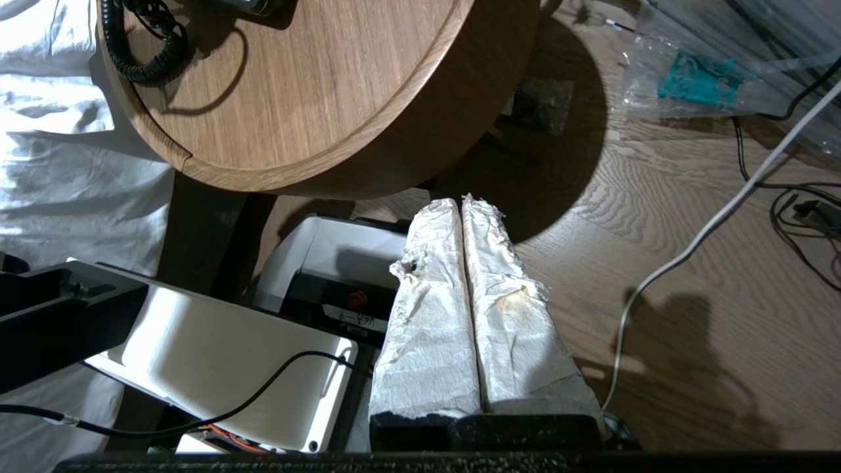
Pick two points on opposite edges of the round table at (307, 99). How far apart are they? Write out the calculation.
Real size ≈ 37.7 cm
Edges: (115, 99), (506, 99)
Apparent size = 506 - 115 = 391 px
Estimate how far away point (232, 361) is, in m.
0.347
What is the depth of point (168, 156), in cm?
37.9
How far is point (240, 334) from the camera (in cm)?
35.1
